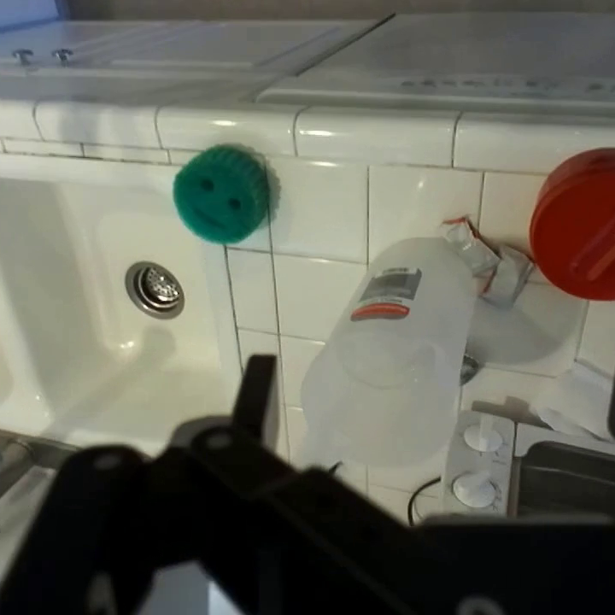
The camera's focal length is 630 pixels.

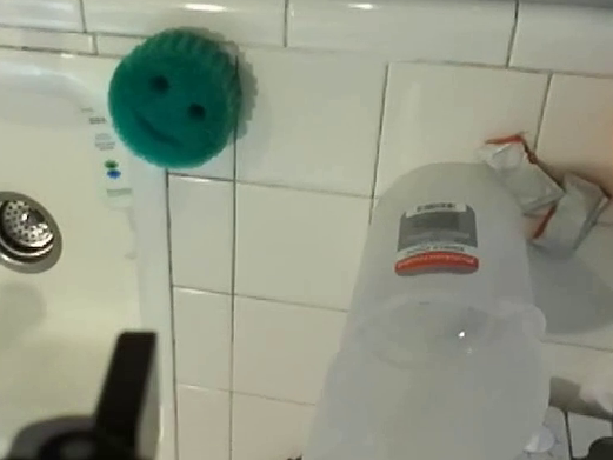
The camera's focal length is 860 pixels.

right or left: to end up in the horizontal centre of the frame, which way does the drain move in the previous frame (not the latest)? right
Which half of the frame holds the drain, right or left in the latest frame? left
